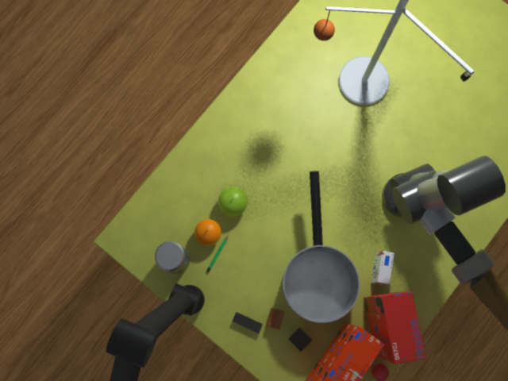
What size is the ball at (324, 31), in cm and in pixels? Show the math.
Actual span ≈ 4.1 cm
Endpoints: (324, 19), (324, 40)
Span in pixels = 40 - 19 = 21 px
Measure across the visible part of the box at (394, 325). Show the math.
Actual span ≈ 13.9 cm
Endpoints: (388, 293), (401, 362)
Span in pixels = √((401 - 388)² + (362 - 293)²) = 70 px
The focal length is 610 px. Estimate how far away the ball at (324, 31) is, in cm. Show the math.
Depth = focal length · actual span / span in pixels = 610 · 4.1 / 21 = 119.1 cm
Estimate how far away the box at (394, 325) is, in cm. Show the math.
Depth = focal length · actual span / span in pixels = 610 · 13.9 / 70 = 121.1 cm
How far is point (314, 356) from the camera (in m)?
1.42
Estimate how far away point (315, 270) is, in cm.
144.6
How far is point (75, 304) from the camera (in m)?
2.20
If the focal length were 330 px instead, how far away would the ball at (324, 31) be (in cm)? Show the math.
Depth = focal length · actual span / span in pixels = 330 · 4.1 / 21 = 64.4 cm
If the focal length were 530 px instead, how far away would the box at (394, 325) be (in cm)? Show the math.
Depth = focal length · actual span / span in pixels = 530 · 13.9 / 70 = 105.2 cm
